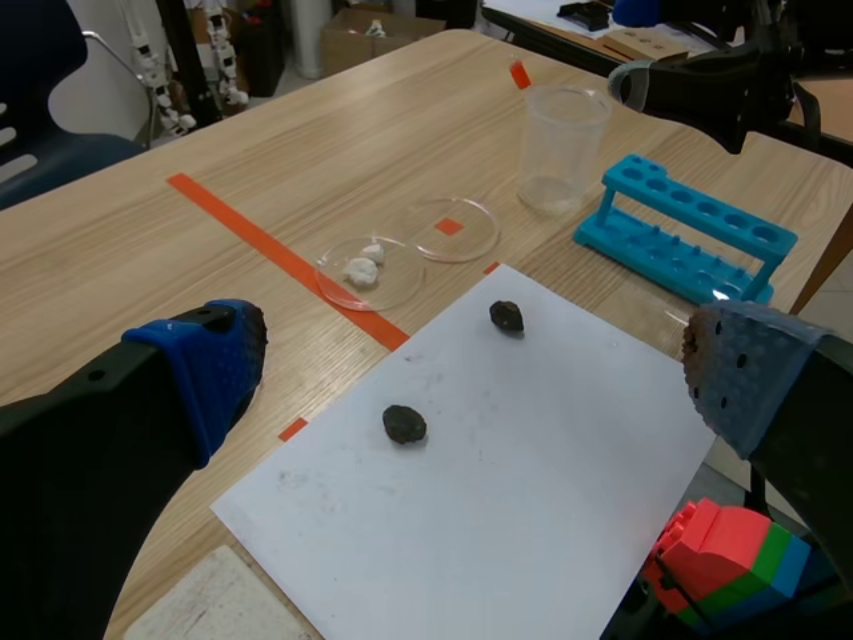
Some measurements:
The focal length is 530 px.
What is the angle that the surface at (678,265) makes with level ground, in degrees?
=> Roughly 1 degree
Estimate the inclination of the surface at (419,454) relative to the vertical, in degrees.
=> Roughly 90 degrees
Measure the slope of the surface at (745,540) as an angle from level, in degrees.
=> Roughly 34 degrees
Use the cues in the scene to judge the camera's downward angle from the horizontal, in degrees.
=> Roughly 48 degrees
